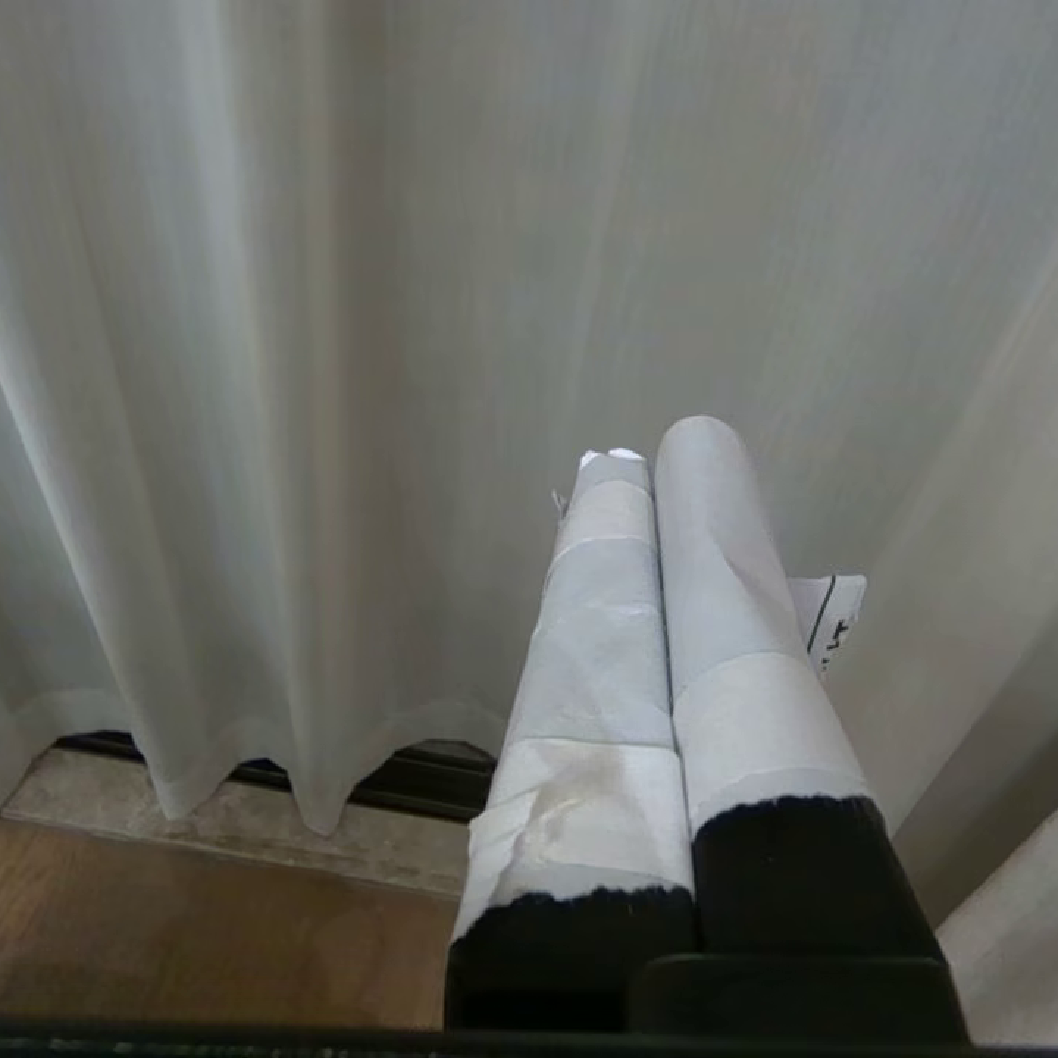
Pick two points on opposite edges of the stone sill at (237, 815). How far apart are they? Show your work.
True size ≈ 7.2 cm
Edges: (230, 856), (244, 784)
Size in pixels = sqrt((244 - 230)^2 + (856 - 784)^2) = 73 px
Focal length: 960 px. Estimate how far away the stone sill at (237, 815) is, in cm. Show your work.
Depth = focal length * true size / size in pixels = 960 * 7.2 / 73 = 94.7 cm
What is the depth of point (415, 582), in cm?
80.4
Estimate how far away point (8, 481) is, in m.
0.744
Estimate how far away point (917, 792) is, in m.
0.678
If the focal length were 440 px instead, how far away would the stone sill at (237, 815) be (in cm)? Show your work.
Depth = focal length * true size / size in pixels = 440 * 7.2 / 73 = 43.4 cm
